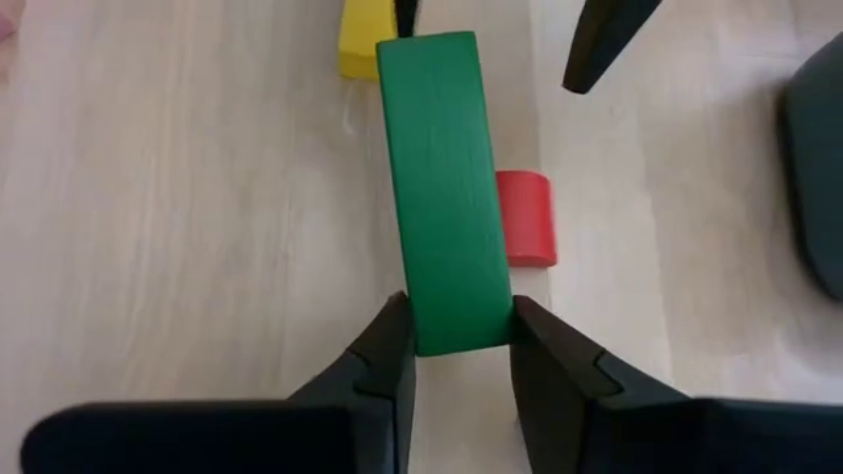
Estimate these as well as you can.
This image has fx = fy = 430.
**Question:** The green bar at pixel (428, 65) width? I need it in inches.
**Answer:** It's about 0.9 in across.

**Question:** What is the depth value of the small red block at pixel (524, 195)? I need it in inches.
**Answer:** Roughly 5.6 in.

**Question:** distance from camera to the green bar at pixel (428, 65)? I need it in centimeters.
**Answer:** The green bar at pixel (428, 65) sits about 9.6 cm away.

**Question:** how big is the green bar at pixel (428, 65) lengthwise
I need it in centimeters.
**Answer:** 7.1 cm.

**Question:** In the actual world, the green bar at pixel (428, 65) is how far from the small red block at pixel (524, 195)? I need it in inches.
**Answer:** It comes to 2.4 in.

